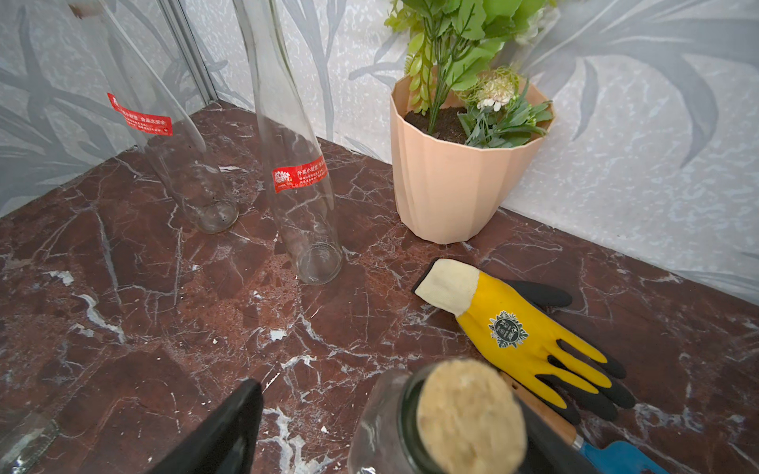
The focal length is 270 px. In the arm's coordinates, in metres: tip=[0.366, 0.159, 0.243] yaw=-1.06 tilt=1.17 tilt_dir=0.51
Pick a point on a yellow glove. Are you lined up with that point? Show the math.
Yellow glove: pixel (518, 338)
Going straight down, the gripper lands at: (374, 449)
Error right in the picture ≈ 0.175 m
Error up in the picture ≈ 0.102 m
Picture right, in the arm's axes = (cos(yaw), sin(yaw)) = (cos(-1.06), sin(-1.06)) = (0.489, -0.872)
Picture up, in the arm's axes = (-sin(yaw), cos(yaw)) = (0.872, 0.489)
Move = error right × picture right + error up × picture up = 0.175 × (0.489, -0.872) + 0.102 × (0.872, 0.489) = (0.175, -0.103) m
Target = tip + move = (0.366, 0.159) + (0.175, -0.103) = (0.541, 0.056) m
Length of the move = √(0.175² + (-0.103)²) = 0.203 m
Lined up (within 0.02 m)? 0.203 ≥ 0.02, so no
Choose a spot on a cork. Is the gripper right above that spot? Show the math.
Cork: pixel (470, 422)
Going straight down, the gripper lands at: (374, 449)
Error right in the picture ≈ 0.021 m
Error up in the picture ≈ -0.013 m (as if seen from straight overhead; perspective puts the point's pixel above the landing spot)
Picture right, in the arm's axes = (cos(yaw), sin(yaw)) = (cos(-1.06), sin(-1.06)) = (0.489, -0.872)
Picture up, in the arm's axes = (-sin(yaw), cos(yaw)) = (0.872, 0.489)
Move = error right × picture right + error up × picture up = 0.021 × (0.489, -0.872) + (-0.013) × (0.872, 0.489) = (-0.001, -0.025) m
Target = tip + move = (0.366, 0.159) + (-0.001, -0.025) = (0.365, 0.134) m
Length of the move = √((-0.001)² + (-0.025)²) = 0.025 m
Lined up (within 0.02 m)? 0.025 ≥ 0.02, so no
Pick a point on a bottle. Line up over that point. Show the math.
Bottle: pixel (164, 132)
Going straight down, the gripper lands at: (374, 449)
Error right in the picture ≈ -0.250 m
Error up in the picture ≈ 0.271 m
Picture right, in the arm's axes = (cos(yaw), sin(yaw)) = (cos(-1.06), sin(-1.06)) = (0.489, -0.872)
Picture up, in the arm's axes = (-sin(yaw), cos(yaw)) = (0.872, 0.489)
Move = error right × picture right + error up × picture up = -0.250 × (0.489, -0.872) + 0.271 × (0.872, 0.489) = (0.114, 0.351) m
Target = tip + move = (0.366, 0.159) + (0.114, 0.351) = (0.480, 0.510) m
Length of the move = √(0.114² + 0.351²) = 0.369 m
Lined up before moving (within 0.02 m)? 0.369 ≥ 0.02, so no
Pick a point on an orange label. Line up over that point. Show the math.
Orange label: pixel (304, 175)
Going straight down, the gripper lands at: (374, 449)
Error right in the picture ≈ -0.066 m
Error up in the picture ≈ 0.184 m
Picture right, in the arm's axes = (cos(yaw), sin(yaw)) = (cos(-1.06), sin(-1.06)) = (0.489, -0.872)
Picture up, in the arm's axes = (-sin(yaw), cos(yaw)) = (0.872, 0.489)
Move = error right × picture right + error up × picture up = -0.066 × (0.489, -0.872) + 0.184 × (0.872, 0.489) = (0.128, 0.148) m
Target = tip + move = (0.366, 0.159) + (0.128, 0.148) = (0.494, 0.307) m
Length of the move = √(0.128² + 0.148²) = 0.196 m
Lined up before moving (within 0.02 m)? 0.196 ≥ 0.02, so no
